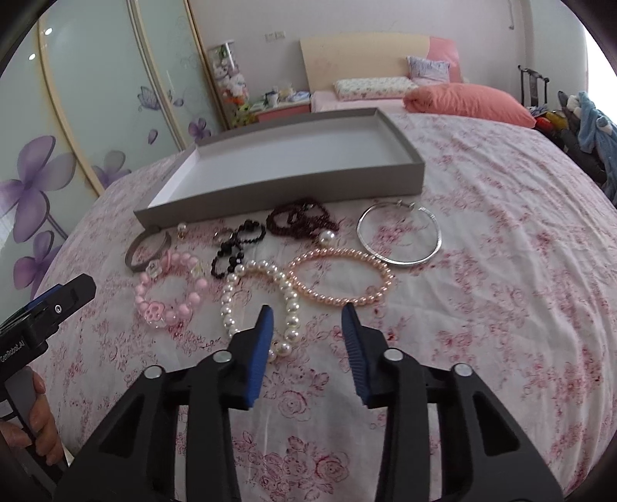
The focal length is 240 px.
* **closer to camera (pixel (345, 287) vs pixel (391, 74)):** pixel (345, 287)
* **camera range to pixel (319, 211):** 8.3 inches
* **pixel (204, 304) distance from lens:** 6.6 inches
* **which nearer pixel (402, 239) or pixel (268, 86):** pixel (402, 239)
